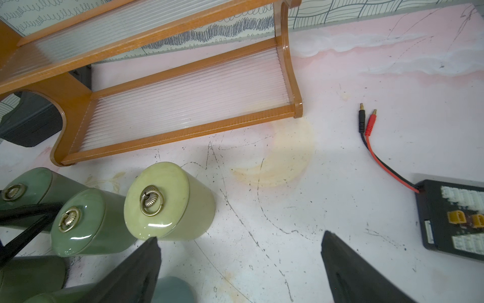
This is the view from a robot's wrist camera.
> Is the sage green canister at x=89, y=230 left or right of the robot hand?
left
> Teleop check — nudging the hand 30 mm forward, would it still be short of the sage green canister at x=89, y=230? (Y/N)
Y
